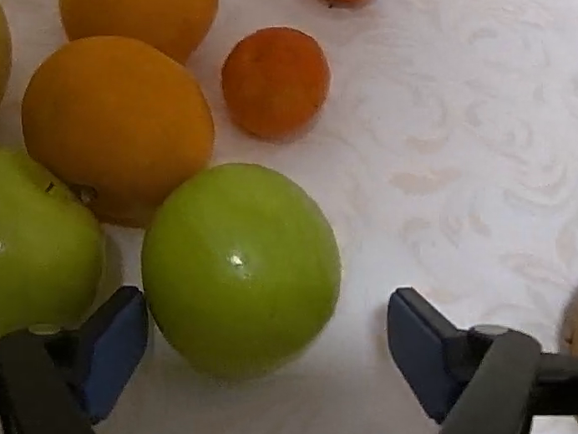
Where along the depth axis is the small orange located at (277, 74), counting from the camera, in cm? 20.6 cm.
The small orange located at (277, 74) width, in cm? 3.7 cm.
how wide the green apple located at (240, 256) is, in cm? 4.9 cm.
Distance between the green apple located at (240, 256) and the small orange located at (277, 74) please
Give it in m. 0.083 m.
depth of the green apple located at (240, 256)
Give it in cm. 14.0 cm.
